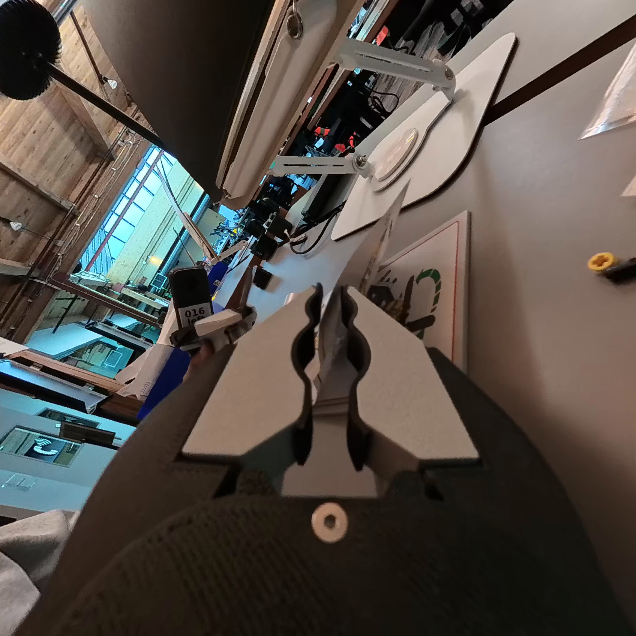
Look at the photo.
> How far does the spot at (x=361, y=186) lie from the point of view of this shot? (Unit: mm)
About 409 millimetres.
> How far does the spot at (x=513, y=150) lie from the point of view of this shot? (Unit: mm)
About 180 millimetres.
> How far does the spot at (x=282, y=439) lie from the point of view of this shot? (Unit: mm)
About 69 millimetres.
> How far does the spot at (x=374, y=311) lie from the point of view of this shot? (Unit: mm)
About 110 millimetres.
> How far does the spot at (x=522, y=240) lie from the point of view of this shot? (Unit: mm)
About 144 millimetres.
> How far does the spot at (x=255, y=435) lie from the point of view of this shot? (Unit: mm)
About 69 millimetres.
